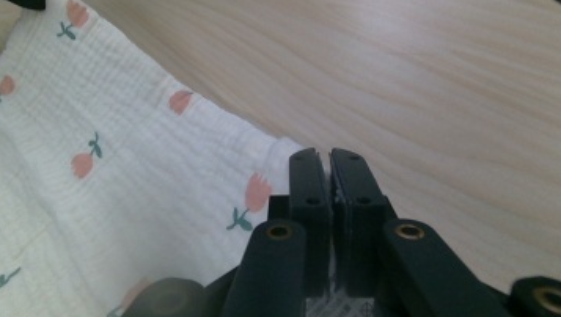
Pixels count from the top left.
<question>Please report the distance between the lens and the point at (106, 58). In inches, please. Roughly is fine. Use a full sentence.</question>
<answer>The point at (106, 58) lies at roughly 9 in from the camera.</answer>
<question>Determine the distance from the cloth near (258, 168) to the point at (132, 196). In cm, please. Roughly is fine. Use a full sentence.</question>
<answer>Measured in 3D, the distance from the cloth near (258, 168) to the point at (132, 196) is 7 cm.</answer>
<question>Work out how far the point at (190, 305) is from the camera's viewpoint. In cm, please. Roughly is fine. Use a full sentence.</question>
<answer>The estimated depth of the point at (190, 305) from the camera is 6 cm.</answer>
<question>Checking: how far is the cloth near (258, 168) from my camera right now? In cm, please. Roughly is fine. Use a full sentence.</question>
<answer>The range from the camera to the cloth near (258, 168) is 17 cm.</answer>
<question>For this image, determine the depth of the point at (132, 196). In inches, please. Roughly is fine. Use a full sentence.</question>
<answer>In camera coordinates, the point at (132, 196) has a depth of 7 in.</answer>
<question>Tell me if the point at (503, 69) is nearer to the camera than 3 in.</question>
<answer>No</answer>
